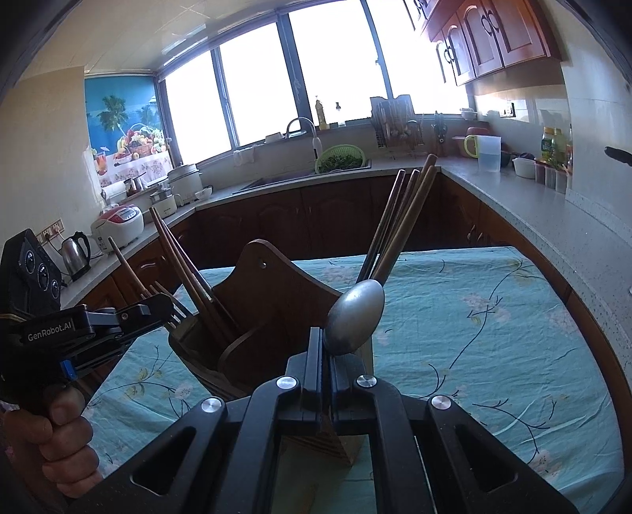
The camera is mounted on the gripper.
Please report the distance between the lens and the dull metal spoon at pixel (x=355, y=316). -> 9.5 cm
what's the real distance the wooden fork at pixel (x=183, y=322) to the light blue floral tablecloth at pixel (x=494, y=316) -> 35.0 cm
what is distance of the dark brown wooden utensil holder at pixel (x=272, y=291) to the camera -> 16.4 cm
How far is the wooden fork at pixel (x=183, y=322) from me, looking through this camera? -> 16.8 cm
